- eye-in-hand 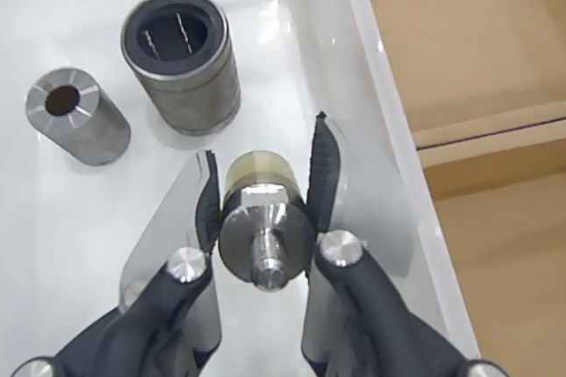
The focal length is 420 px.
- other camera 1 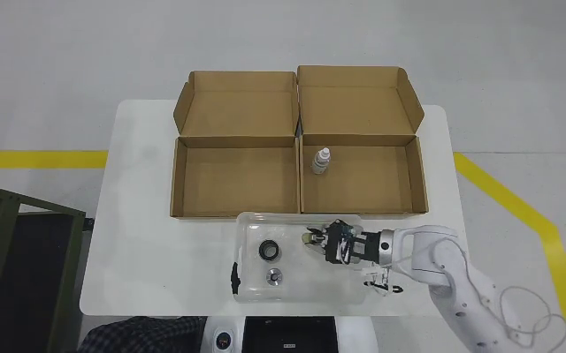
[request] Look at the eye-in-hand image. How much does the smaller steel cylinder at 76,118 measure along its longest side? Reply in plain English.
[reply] Approximately 6 centimeters.
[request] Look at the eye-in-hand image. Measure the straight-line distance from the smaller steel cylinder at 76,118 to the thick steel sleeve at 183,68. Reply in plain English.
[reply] About 6 centimeters.
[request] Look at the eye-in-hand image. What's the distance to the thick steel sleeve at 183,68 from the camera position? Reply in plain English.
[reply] I'd estimate 19 centimeters.
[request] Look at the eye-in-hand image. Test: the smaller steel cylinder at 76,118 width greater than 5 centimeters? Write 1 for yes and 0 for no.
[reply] 0
